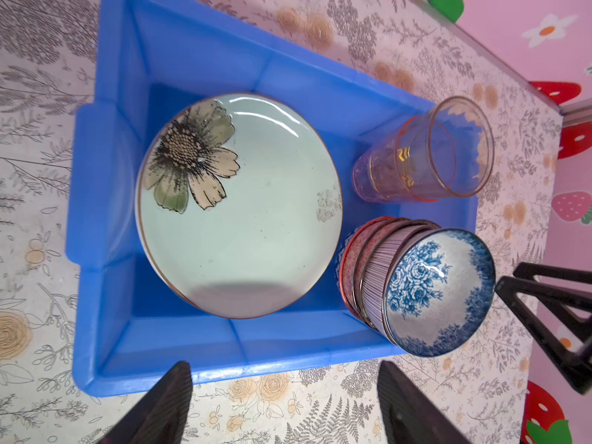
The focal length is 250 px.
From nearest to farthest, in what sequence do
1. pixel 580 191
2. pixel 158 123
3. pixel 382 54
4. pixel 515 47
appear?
1. pixel 158 123
2. pixel 382 54
3. pixel 515 47
4. pixel 580 191

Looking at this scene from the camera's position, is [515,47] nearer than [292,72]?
No

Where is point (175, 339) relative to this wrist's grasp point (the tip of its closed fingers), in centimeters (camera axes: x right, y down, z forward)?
(-9.8, 3.8, 11.2)

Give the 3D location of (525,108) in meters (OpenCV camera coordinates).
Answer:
(0.455, -0.211, 0.524)

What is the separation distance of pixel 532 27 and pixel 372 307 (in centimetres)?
54.6

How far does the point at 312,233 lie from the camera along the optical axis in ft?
0.917

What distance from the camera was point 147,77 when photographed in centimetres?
22.2

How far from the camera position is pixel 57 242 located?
0.696ft

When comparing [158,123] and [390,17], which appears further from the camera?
[390,17]

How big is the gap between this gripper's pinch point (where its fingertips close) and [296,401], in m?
0.273

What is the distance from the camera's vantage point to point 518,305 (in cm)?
21.2

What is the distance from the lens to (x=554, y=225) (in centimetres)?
61.6

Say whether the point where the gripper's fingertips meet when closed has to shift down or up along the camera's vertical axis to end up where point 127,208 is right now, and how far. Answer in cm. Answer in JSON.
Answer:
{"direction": "up", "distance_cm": 6.5}

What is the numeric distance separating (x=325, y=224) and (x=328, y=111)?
4.52 inches

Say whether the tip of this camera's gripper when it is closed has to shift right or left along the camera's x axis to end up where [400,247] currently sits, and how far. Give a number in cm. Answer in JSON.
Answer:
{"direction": "right", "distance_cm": 9.5}

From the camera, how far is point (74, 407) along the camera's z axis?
21.5 centimetres

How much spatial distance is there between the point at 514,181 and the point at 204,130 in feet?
1.945

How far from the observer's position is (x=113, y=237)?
0.161 meters

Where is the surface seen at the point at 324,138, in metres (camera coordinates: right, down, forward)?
(0.035, -0.098, 0.320)

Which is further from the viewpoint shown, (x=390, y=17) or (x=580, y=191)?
(x=580, y=191)

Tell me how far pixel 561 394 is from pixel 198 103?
859mm

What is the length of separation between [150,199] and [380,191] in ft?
0.780

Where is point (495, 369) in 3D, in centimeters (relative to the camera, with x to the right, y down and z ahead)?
(39.7, 27.4, 49.7)

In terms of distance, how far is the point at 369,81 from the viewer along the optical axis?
234 mm

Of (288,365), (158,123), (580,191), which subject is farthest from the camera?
(580,191)

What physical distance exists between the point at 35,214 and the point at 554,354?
43.2cm

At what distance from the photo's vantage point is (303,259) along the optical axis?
10.80 inches
